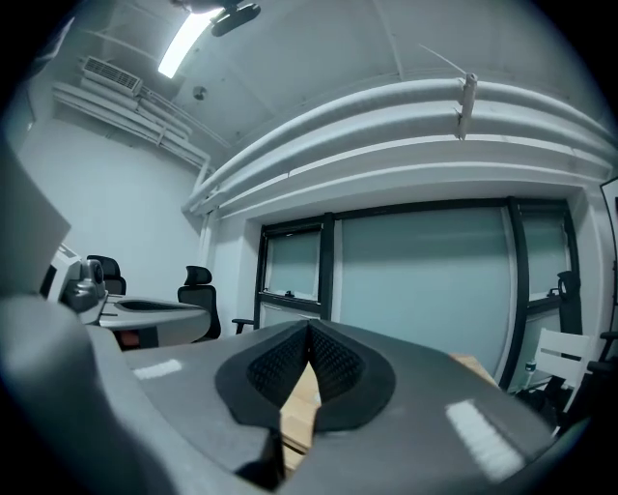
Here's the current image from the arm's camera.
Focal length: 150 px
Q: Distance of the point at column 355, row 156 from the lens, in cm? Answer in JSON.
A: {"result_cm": 87.0}
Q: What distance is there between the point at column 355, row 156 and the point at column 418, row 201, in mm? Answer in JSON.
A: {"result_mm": 599}
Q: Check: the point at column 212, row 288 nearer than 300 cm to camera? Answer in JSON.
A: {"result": true}
